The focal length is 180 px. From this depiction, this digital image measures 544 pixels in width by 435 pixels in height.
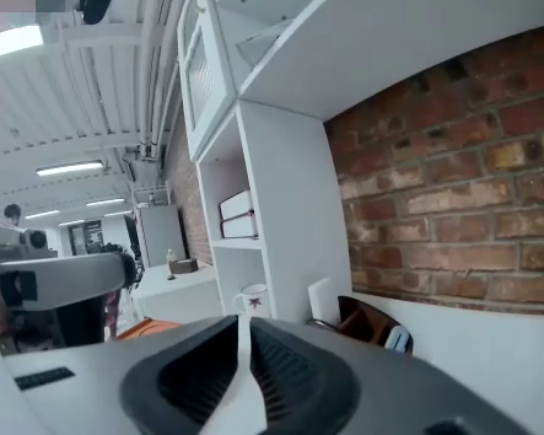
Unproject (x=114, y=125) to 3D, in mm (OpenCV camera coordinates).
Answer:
(-2301, -1447, 2058)

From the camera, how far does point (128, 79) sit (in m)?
1.42

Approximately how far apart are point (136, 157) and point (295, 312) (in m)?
3.83

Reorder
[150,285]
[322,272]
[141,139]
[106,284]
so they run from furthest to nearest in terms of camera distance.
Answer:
[141,139], [150,285], [322,272], [106,284]

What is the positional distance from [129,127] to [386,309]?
3464mm

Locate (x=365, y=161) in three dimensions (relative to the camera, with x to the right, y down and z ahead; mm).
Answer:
(231, -137, 437)

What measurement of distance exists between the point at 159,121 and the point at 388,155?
243.4 cm

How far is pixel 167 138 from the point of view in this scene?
2.59m

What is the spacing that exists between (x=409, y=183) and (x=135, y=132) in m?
3.48

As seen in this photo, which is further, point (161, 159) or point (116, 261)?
point (161, 159)

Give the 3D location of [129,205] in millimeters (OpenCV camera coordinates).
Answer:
(-3288, -318, 3568)

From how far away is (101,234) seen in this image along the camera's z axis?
3.19 m

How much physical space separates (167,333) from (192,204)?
196.6cm

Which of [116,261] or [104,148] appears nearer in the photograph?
[116,261]

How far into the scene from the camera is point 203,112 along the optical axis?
1.225 feet

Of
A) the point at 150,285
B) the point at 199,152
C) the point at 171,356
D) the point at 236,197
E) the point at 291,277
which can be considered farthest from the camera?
the point at 150,285

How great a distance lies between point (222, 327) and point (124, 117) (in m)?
3.16

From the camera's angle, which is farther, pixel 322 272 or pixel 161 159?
pixel 161 159

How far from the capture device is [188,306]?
0.98 metres

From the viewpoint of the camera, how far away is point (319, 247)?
356 millimetres

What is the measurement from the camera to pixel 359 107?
1.370ft

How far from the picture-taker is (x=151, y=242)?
204.8 centimetres

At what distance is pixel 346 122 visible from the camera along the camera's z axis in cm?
45.3
